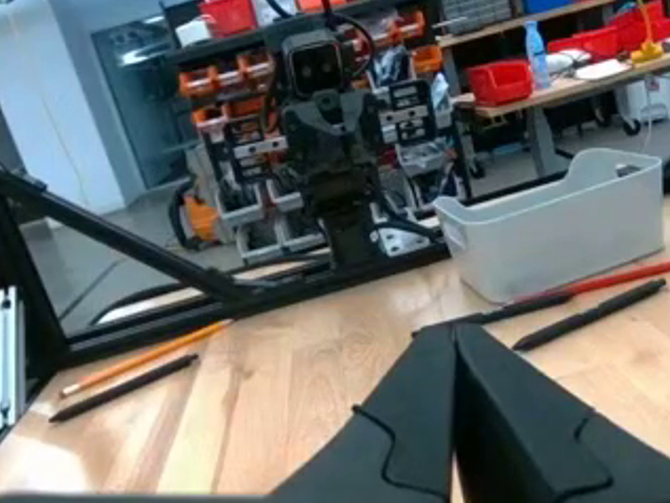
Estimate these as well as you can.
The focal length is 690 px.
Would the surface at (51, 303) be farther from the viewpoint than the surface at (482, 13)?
no
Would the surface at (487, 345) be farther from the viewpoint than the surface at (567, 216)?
no
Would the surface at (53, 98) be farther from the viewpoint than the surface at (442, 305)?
yes
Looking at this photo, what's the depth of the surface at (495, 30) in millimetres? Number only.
3812
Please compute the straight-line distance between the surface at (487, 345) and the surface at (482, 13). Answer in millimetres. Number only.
4237
